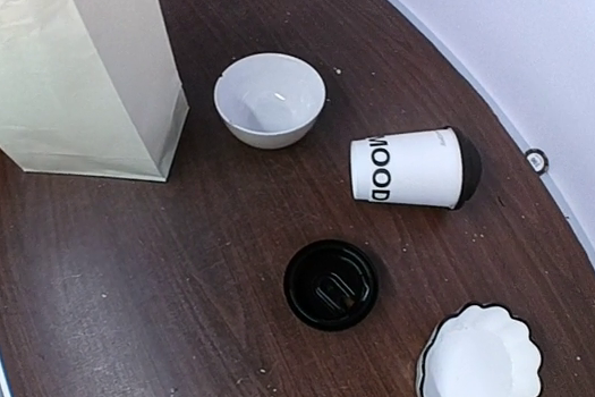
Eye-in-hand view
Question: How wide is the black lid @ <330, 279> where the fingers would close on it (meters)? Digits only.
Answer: 0.088

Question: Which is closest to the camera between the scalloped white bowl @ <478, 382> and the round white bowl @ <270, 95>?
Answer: scalloped white bowl

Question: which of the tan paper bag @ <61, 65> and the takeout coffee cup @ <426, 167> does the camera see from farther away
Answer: takeout coffee cup

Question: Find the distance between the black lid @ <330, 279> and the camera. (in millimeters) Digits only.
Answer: 375

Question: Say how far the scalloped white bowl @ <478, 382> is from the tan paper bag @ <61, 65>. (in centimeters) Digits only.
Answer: 46.7

